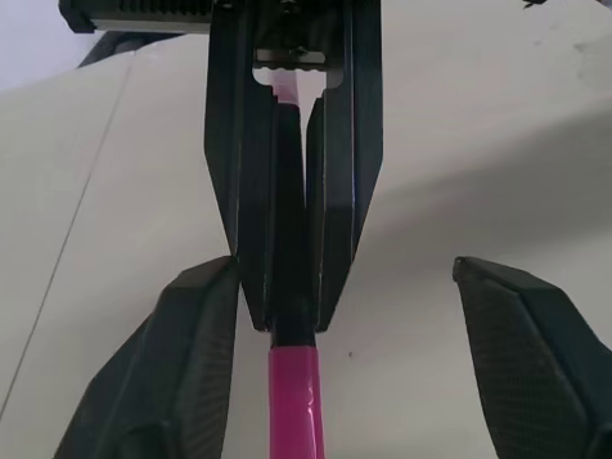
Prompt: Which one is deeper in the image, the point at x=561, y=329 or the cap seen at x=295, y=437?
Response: The cap seen at x=295, y=437.

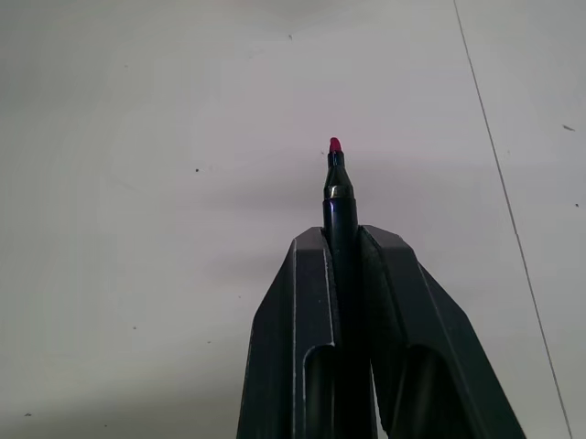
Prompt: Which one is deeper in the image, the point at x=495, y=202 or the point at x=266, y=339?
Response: The point at x=495, y=202.

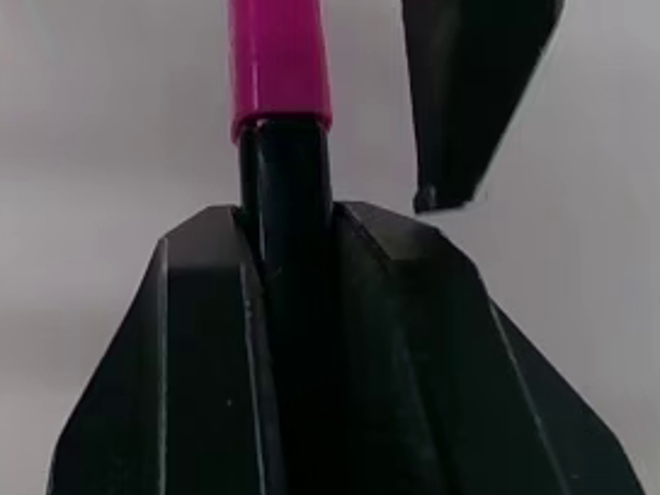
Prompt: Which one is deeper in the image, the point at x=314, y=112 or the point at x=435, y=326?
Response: The point at x=314, y=112.

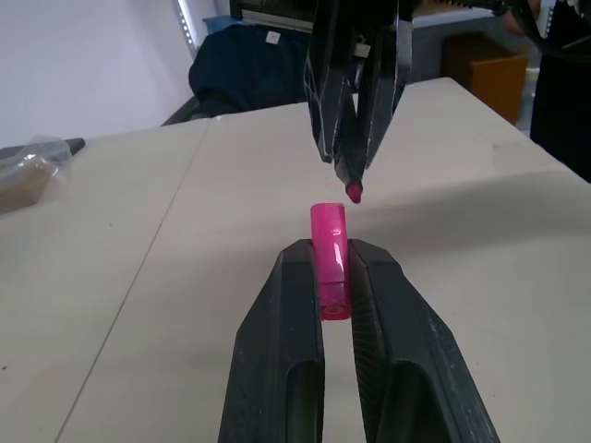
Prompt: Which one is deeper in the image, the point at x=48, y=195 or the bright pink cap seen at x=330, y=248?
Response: The point at x=48, y=195.

